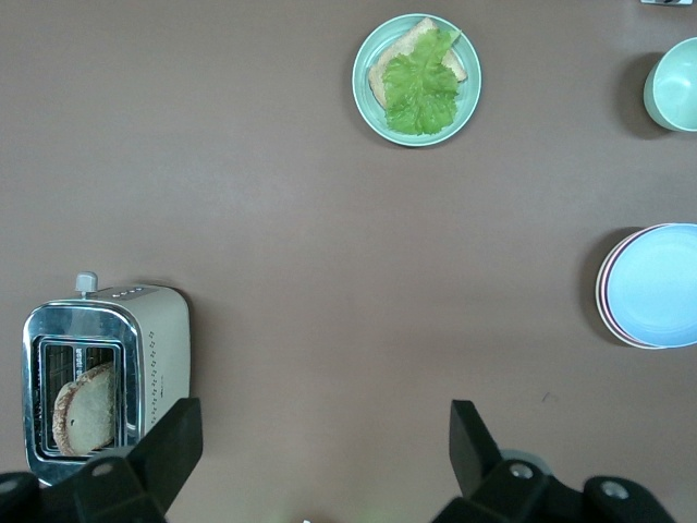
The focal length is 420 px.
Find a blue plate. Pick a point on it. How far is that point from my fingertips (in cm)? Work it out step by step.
Where the fingertips would meet: pixel (325, 425), depth ≈ 16.4 cm
Blue plate: pixel (660, 287), depth ≈ 68.4 cm
Ahead = object depth − fingertip depth = 68.4 − 16.4 = 52.0 cm
Right of the fingertips ≈ 51.5 cm
Down from the fingertips ≈ -2.8 cm
Distance = √(ahead² + right² + down²) = √(52.0² + 51.5² + (-2.8)²) = 73.2 cm
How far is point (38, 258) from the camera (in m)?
0.687
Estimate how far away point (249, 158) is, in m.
0.677
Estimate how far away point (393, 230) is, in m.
0.688
